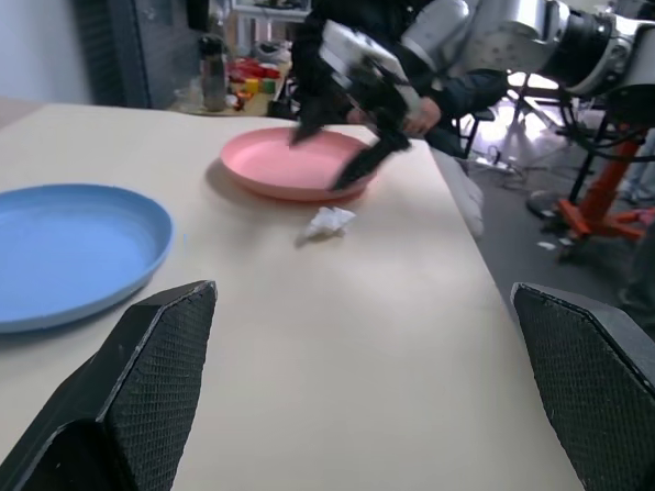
<question>How much extra depth does the spot at (376, 149) have over the spot at (409, 411) in meters?</question>
<answer>Around 0.131m deeper.</answer>
<question>How much extra depth does the spot at (407, 348) have over the spot at (134, 316) in meters?</question>
<answer>Around 0.223m deeper.</answer>
<question>How much extra depth does the spot at (44, 361) have over the spot at (166, 356) in meters?</question>
<answer>Around 0.190m deeper.</answer>
<question>How far is the spot at (584, 103) from me, looking through this camera in meters?</question>
<answer>I'd estimate 0.411m.</answer>
<question>Could you work out the distance between the spot at (166, 356) and the spot at (376, 149) in meters?</question>
<answer>Approximately 0.335m.</answer>
<question>Any idea how far the spot at (584, 103) is from the spot at (409, 411) in meters?</question>
<answer>The distance is about 0.344m.</answer>
